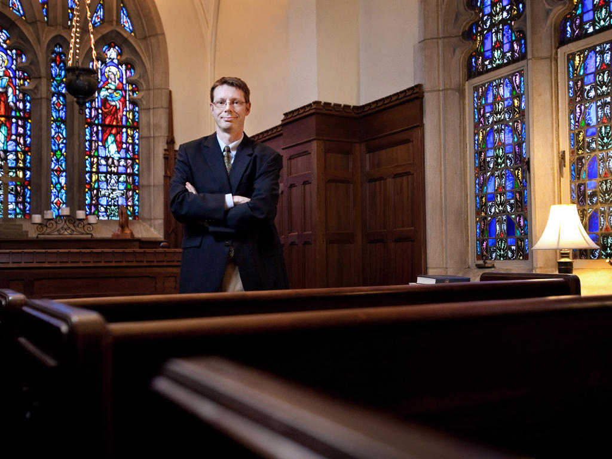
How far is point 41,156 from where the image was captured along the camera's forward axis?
412 inches

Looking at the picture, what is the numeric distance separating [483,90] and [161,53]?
6698 mm

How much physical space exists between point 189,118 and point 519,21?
21.9ft

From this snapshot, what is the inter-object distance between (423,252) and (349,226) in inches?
50.7

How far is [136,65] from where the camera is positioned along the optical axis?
37.0 feet

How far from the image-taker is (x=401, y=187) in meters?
7.10

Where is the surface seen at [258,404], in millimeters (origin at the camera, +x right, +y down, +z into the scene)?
(-34, 125, 429)

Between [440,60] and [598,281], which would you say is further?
[440,60]

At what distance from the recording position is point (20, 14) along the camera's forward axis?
10562 mm

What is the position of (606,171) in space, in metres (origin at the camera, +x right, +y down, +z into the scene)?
(2.57, -0.49, 5.15)

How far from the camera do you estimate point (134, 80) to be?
1117cm

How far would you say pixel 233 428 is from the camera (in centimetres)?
43

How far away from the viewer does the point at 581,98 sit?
5.46m

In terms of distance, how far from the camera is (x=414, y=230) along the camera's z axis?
22.4ft

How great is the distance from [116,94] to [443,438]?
11.7 metres

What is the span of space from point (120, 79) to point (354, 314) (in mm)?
11212

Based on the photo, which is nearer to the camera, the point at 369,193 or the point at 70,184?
the point at 369,193

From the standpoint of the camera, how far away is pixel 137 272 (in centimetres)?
649

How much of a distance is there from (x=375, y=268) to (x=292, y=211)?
4.85ft

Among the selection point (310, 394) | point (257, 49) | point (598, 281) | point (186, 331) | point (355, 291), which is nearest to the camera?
point (310, 394)

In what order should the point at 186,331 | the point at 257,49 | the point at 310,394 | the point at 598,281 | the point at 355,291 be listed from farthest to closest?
the point at 257,49
the point at 598,281
the point at 355,291
the point at 186,331
the point at 310,394

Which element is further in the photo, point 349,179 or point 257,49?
point 257,49

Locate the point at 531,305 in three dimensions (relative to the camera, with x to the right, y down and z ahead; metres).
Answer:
(0.46, 0.16, 1.23)
